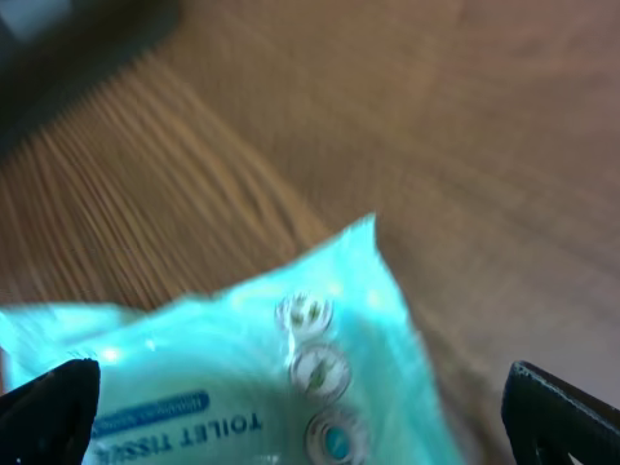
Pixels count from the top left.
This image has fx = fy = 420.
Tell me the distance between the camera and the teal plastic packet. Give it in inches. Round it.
4

